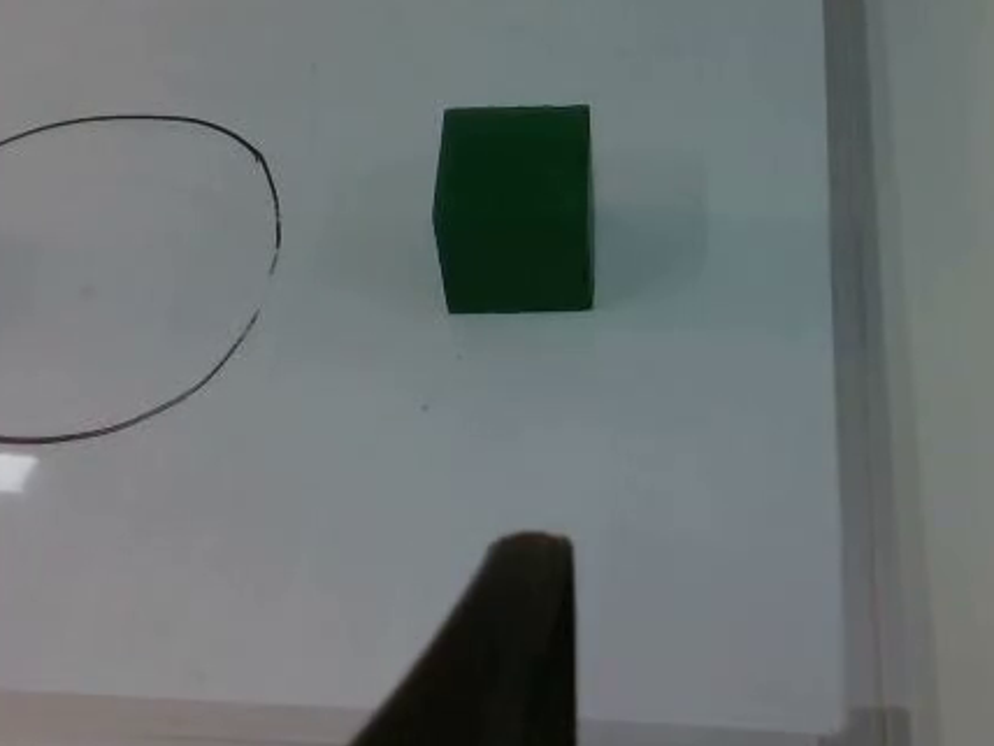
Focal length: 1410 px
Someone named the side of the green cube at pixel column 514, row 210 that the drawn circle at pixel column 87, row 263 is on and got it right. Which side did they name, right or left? left
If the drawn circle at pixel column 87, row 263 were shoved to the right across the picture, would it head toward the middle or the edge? the middle
